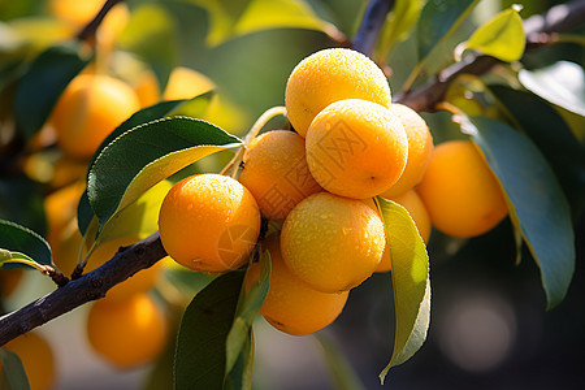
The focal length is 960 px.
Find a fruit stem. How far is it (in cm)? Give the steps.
Position in the image: (251, 138)
Opposite edges: (225, 173), (277, 105)
Apparent span = sqrt((277 - 225)**2 + (173 - 105)**2) = 86 px
Physical span ~ 3.5 cm
Depth = focal length * physical span / apparent span = 960 * 3.5 / 86 = 39.1 cm
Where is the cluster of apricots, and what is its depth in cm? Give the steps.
Position in the image: (328, 191)
Opposite edges: (172, 256), (468, 142)
Apparent span = sqrt((468 - 172)**2 + (256 - 142)**2) = 317 px
Physical span ~ 11.8 cm
Depth = focal length * physical span / apparent span = 960 * 11.8 / 317 = 35.7 cm
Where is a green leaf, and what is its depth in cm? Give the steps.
Position in the image: (532, 202)
Opposite edges: (494, 120), (566, 293)
Apparent span = sqrt((566 - 494)**2 + (293 - 120)**2) = 187 px
Physical span ~ 8.3 cm
Depth = focal length * physical span / apparent span = 960 * 8.3 / 187 = 42.6 cm
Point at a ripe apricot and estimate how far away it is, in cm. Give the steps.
Position in the image: (332, 242)
Opposite edges: (281, 238), (385, 245)
Apparent span = sqrt((385 - 281)**2 + (245 - 238)**2) = 104 px
Physical span ~ 3.8 cm
Depth = focal length * physical span / apparent span = 960 * 3.8 / 104 = 35.1 cm
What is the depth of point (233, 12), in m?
0.542
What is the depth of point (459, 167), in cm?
42.2
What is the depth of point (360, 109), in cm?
34.5
